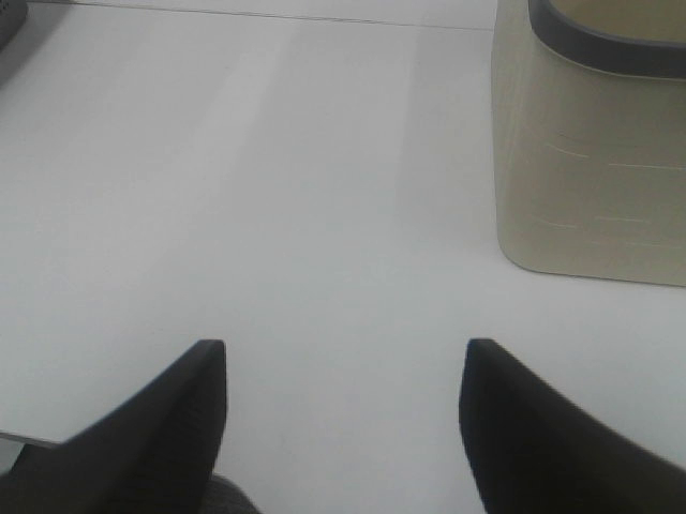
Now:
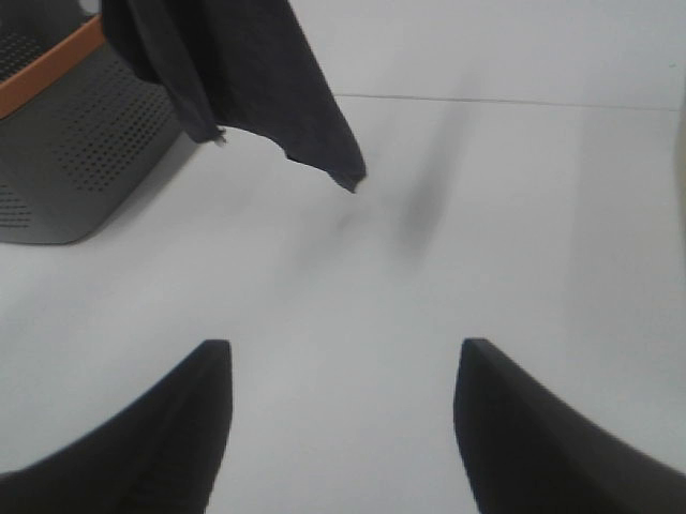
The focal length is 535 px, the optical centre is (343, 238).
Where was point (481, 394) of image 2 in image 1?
on the gripper
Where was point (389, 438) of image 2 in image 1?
[246, 312]
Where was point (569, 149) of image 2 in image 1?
[408, 69]
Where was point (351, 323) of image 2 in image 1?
[207, 220]
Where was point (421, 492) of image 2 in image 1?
[276, 351]
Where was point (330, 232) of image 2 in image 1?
[185, 141]
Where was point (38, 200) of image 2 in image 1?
out of view
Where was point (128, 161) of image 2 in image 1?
out of view
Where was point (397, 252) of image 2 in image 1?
[252, 157]
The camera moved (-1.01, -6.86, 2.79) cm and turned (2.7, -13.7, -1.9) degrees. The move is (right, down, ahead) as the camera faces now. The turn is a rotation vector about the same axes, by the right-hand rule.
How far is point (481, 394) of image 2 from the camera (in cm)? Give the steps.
In image 1: it moves with the camera, so can't triangulate
Depth ≈ 10.3 cm
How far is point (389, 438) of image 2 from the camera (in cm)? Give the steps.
In image 1: (246, 312)
Lens distortion: small
With the camera's turn undone = (246, 312) rotated by (-2.7, 13.7, 1.9) degrees = (372, 336)
Shift in y = 336 - 438 = -102 px
Pixels from centre = 336 - 238 = 98 px
Depth = (focal length · move down - pixels from centre · move ahead) / shift = (535 · (-6.86) - 98 · 2.79) / (-102) = (-3670.1 - 273.42) / (-102) = -3943.52 / (-102) = 38.7 cm
